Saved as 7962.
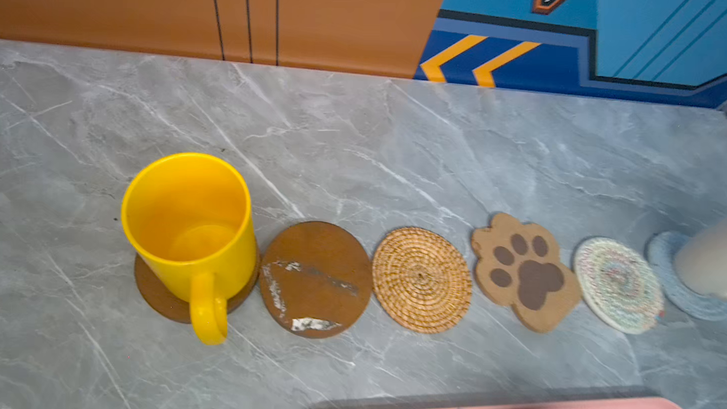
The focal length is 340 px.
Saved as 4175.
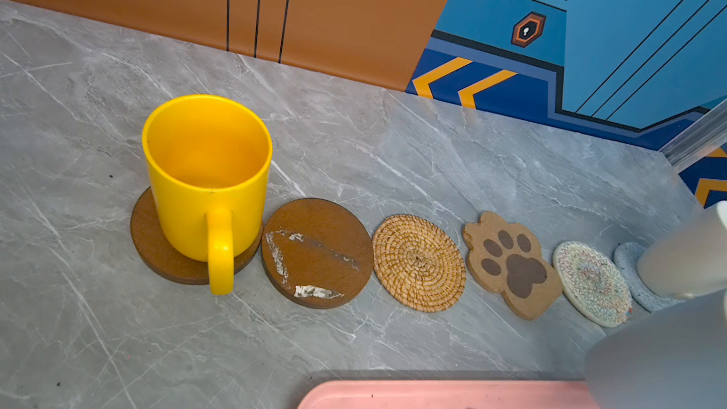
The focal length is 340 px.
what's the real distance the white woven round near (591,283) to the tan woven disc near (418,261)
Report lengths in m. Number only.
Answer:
0.230
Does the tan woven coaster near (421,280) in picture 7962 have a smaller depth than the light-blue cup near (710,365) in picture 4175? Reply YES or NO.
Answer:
NO
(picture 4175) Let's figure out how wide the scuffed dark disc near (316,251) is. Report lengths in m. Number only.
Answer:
0.107
